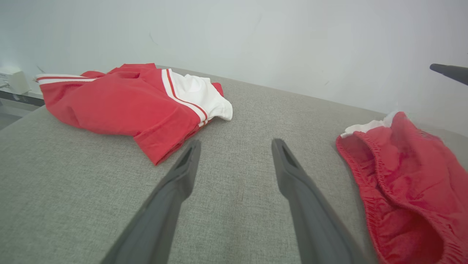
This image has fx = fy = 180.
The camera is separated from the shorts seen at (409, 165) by 22.4 centimeters.
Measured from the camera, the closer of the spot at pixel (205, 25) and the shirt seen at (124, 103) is the shirt seen at (124, 103).
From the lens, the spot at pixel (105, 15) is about 50.3 centimeters away.
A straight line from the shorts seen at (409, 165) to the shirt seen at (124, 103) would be 36.6 centimeters long.
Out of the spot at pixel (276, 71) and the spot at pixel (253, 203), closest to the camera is the spot at pixel (253, 203).
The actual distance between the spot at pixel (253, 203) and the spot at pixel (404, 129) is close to 25.5 centimeters.
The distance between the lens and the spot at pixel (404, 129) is 24.9 centimeters.
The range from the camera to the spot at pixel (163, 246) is 6.3 centimeters.
